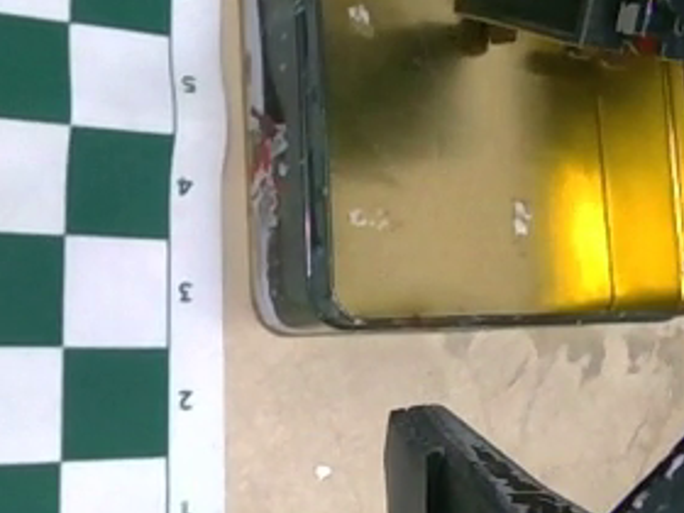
Looking at pixel (589, 84) and pixel (18, 101), the camera sits closer to pixel (18, 101).
The estimated depth of pixel (213, 155) from the camera is 37.3 centimeters.
Pixel (123, 91) appears at a camera distance of 35.7 centimeters.
Pixel (81, 460) lies at roughly 33.7 centimeters from the camera.
Measured in 3D, the distance from pixel (18, 101) to pixel (152, 147) is 4.8 centimeters.
Seen from the camera, pixel (211, 418) lies at a depth of 36.3 centimeters.
Judging by eye, pixel (152, 147) is 35.9 centimeters from the camera.
